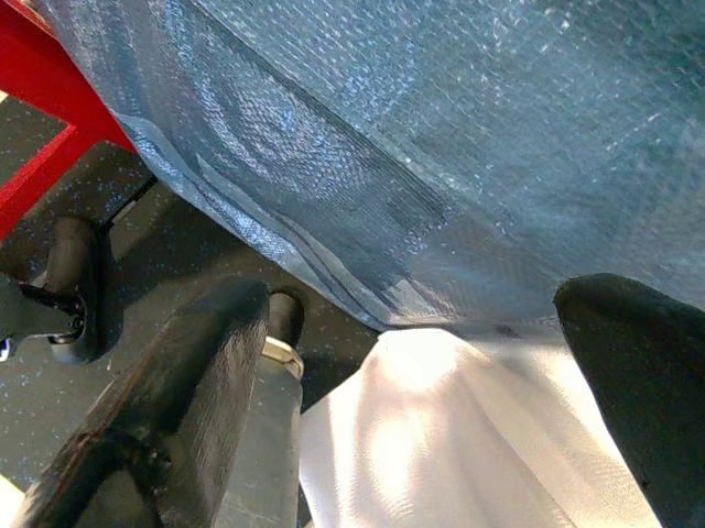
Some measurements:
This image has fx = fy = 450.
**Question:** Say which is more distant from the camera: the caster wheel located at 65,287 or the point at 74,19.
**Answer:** caster wheel located at 65,287

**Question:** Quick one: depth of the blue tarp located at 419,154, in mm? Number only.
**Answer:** 128

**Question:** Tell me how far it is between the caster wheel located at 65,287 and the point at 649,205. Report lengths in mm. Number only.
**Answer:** 645

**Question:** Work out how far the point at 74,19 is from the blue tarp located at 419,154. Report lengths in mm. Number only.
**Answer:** 198

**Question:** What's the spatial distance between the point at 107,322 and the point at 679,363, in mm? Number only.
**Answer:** 671

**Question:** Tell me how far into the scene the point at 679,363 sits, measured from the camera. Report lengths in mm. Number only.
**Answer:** 67

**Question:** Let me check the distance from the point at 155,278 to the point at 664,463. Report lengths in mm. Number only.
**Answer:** 626

